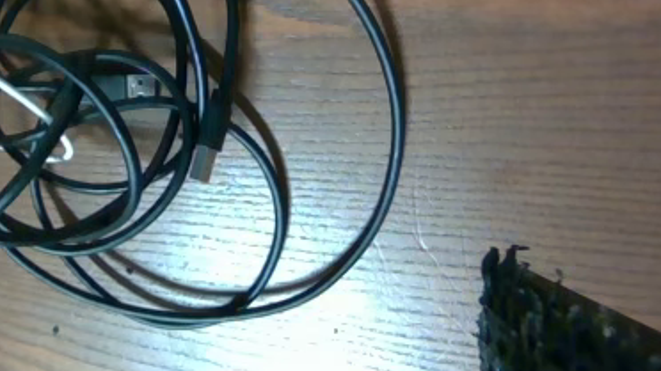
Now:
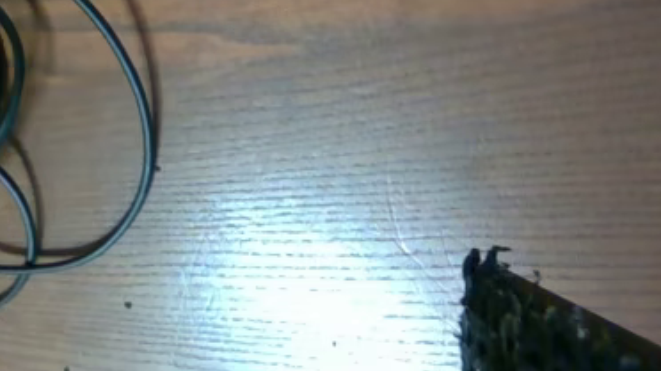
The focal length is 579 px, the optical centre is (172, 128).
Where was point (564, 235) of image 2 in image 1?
[585, 248]
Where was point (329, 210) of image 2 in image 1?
[351, 197]
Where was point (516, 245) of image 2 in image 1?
[536, 253]
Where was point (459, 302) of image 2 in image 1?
[475, 301]
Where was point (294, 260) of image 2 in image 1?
[307, 243]
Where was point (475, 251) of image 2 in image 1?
[494, 250]
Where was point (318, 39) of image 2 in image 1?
[367, 23]
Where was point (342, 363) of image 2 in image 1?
[340, 350]
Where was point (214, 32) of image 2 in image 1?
[260, 3]
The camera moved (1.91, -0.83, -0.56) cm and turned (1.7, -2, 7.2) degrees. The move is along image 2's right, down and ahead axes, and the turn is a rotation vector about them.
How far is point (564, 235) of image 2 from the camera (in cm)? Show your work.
Match in image 1: (585, 248)
Lens distortion: small
With the camera's turn undone = (585, 248) rotated by (-1.7, 2, -7.2) degrees = (632, 214)
Parallax in x = 632 − 564 = 68 px
Pixels from centre = 632 − 172 = 460 px
Depth = (focal length × move right − pixels from centre × move ahead) / parallax = (579 × 1.91 − 460 × (-0.56)) / 68 = (1105.89 − (-257.6)) / 68 = 1363.49 / 68 = 20.1 cm
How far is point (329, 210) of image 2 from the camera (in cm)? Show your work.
Match in image 1: (351, 197)
Lens distortion: small
With the camera's turn undone = (351, 197) rotated by (-1.7, 2, -7.2) degrees = (382, 191)
Parallax in x = 382 − 329 = 53 px
Pixels from centre = 382 − 172 = 210 px
Depth = (focal length × move right − pixels from centre × move ahead) / parallax = (579 × 1.91 − 210 × (-0.56)) / 53 = (1105.89 − (-117.6)) / 53 = 1223.49 / 53 = 23.1 cm
